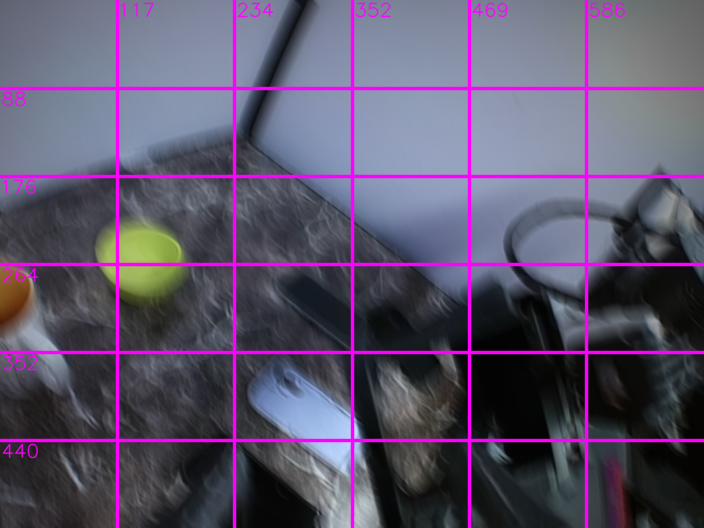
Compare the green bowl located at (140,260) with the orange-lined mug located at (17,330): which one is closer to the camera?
The orange-lined mug.
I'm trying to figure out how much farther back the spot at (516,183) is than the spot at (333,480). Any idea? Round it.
~11 inches.
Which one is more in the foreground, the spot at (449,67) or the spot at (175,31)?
The spot at (175,31).
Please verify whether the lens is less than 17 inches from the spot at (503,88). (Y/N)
N.
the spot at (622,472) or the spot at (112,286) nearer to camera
The spot at (112,286).
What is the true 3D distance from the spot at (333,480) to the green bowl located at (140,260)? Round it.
~15 inches.
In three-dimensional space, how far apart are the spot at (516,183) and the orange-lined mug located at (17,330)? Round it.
~31 inches.
